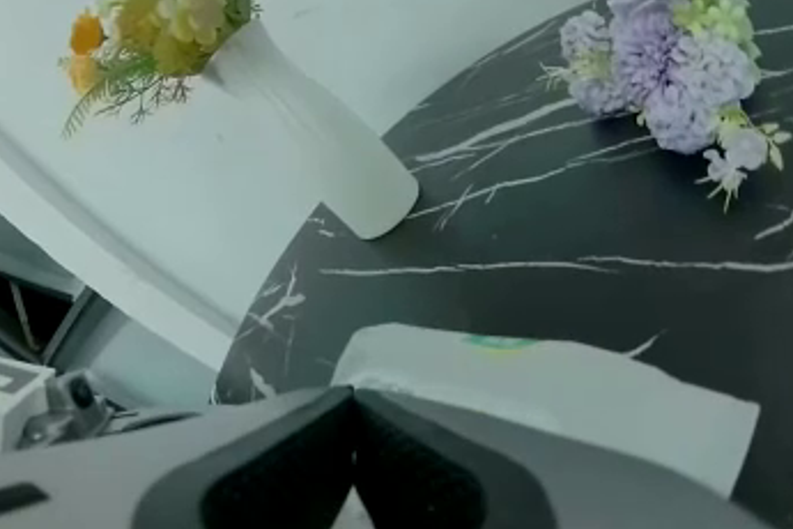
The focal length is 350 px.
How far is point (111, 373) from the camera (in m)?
1.10
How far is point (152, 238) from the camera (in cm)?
60.7
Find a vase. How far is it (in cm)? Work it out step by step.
Location: (350, 171)
Edges: (287, 157), (340, 104)
Size in the image = √((340 − 287)² + (157 − 104)²) = 75 px
Real size ≈ 7.2 cm
Depth = focal length × real size / size in the image = 350 × 7.2 / 75 = 33.6 cm
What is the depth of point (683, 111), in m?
0.15
